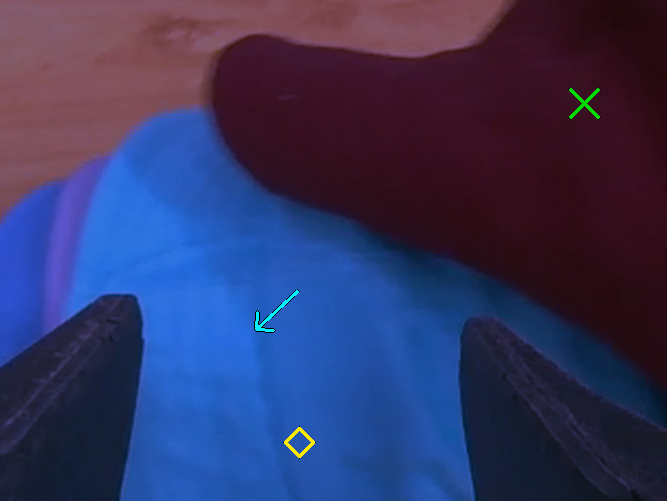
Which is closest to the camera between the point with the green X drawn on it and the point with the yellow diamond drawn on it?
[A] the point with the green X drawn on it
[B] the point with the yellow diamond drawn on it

[A] the point with the green X drawn on it

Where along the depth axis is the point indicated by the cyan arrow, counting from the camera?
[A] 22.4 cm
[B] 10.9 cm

[A] 22.4 cm

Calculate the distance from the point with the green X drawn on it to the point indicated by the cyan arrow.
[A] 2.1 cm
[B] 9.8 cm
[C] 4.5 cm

[B] 9.8 cm

